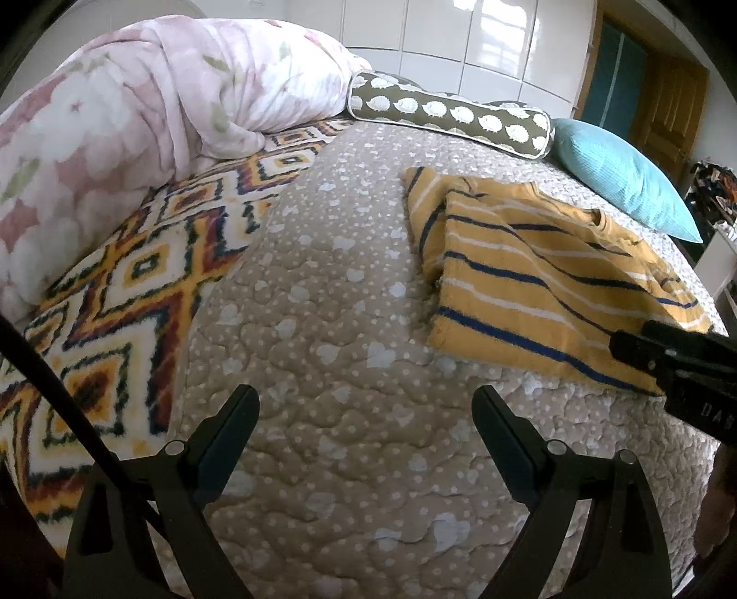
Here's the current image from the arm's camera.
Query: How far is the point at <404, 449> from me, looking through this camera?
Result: Somewhere near 4.6 inches.
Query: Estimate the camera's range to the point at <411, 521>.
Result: Looks like 3.7 inches.
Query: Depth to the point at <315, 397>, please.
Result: About 5.1 inches from the camera.
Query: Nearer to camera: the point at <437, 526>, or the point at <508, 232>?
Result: The point at <437, 526> is in front.
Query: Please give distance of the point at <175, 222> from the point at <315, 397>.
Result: Estimated: 8.8 inches.
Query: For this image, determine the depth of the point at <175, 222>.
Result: I'd estimate 8.7 inches.
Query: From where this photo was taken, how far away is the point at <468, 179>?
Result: It's about 9.8 inches away.
